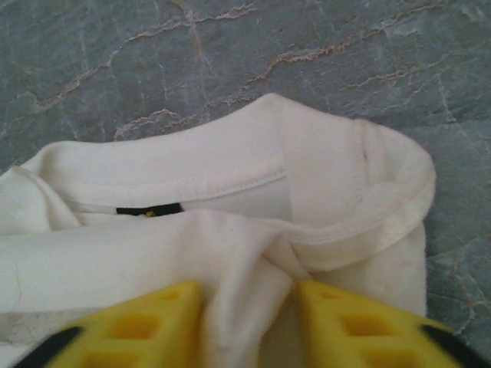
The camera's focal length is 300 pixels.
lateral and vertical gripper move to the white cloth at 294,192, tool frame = Right: 15 millimetres, up: 24 millimetres.
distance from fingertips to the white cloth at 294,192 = 37 millimetres.
